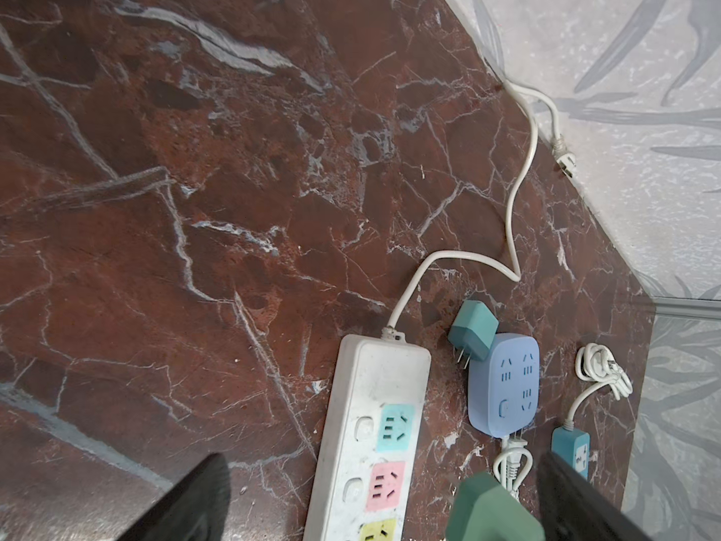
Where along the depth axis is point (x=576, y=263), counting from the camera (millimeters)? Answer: 496mm.
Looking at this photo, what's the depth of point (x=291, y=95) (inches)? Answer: 9.9in.
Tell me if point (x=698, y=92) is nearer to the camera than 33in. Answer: Yes.
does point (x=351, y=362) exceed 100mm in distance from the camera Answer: Yes.
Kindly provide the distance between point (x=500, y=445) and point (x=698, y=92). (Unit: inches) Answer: 17.0in.
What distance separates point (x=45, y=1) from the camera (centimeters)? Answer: 18.4cm.
